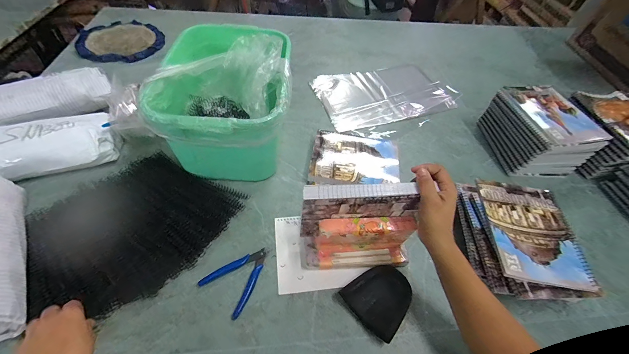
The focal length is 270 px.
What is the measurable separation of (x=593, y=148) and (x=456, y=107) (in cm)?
33.2

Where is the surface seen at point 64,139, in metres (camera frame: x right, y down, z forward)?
(-0.490, -0.073, 0.530)

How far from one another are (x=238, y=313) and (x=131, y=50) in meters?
0.895

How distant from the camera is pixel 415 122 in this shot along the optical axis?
774 millimetres

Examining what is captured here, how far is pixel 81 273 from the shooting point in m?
0.430

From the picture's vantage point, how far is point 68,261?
0.437m

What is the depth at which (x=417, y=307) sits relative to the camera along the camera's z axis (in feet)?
1.523

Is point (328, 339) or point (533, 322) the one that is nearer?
point (328, 339)

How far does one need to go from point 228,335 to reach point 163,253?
17.7cm

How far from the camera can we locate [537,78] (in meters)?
1.087

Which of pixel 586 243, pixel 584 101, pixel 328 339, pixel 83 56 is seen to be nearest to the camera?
pixel 328 339

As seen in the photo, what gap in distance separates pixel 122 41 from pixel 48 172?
59.5 centimetres

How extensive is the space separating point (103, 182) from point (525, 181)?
92.8 centimetres

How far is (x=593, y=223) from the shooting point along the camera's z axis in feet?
2.069

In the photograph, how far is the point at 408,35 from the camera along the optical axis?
1.095 meters

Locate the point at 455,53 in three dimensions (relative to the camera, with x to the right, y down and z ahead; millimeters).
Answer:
(576, -502, 1100)

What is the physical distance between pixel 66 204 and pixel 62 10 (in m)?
1.871

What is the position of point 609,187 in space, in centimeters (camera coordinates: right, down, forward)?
(73.4, 2.6, 67.2)

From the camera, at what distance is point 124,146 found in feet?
2.024

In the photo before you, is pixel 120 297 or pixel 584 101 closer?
pixel 120 297

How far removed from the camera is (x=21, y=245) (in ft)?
1.409

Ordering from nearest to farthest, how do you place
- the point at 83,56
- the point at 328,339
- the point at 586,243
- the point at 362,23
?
the point at 328,339 < the point at 586,243 < the point at 83,56 < the point at 362,23

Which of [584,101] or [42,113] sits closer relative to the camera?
[42,113]
